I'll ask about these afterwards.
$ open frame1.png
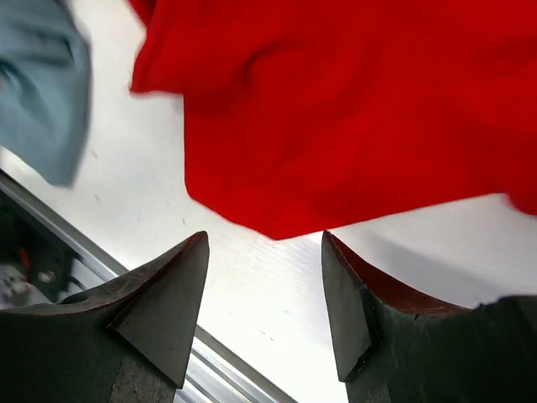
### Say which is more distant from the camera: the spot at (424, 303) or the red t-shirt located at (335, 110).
red t-shirt located at (335, 110)

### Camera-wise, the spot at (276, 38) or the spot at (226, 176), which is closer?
spot at (276, 38)

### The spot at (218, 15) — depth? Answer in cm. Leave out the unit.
17.5

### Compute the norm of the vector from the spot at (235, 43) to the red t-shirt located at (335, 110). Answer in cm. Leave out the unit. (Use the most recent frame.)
6.7

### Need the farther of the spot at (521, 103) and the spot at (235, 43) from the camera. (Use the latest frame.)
spot at (235, 43)

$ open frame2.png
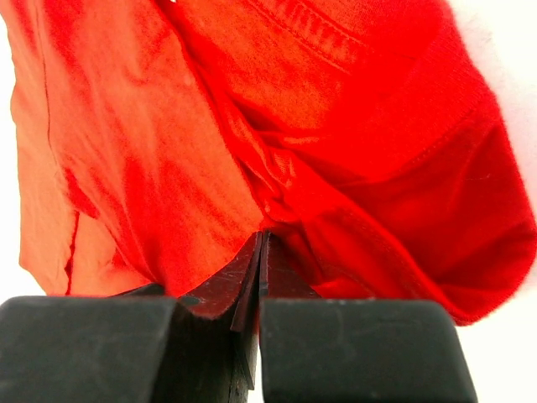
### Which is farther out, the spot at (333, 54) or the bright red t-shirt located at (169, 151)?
bright red t-shirt located at (169, 151)

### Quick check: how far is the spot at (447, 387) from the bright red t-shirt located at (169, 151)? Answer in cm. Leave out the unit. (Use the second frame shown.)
15.7

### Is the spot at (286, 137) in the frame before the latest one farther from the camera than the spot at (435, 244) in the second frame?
Yes.

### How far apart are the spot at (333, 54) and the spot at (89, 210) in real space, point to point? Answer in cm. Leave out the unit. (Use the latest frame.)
23.0

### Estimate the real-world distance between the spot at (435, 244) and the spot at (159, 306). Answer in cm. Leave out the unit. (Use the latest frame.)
9.6

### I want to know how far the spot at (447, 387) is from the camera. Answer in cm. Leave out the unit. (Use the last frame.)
2.9

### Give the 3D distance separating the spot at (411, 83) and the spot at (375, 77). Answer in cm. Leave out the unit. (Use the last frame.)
1.2

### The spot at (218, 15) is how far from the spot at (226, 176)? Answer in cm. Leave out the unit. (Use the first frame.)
10.1

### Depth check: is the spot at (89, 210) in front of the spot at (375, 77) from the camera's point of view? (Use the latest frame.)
No.

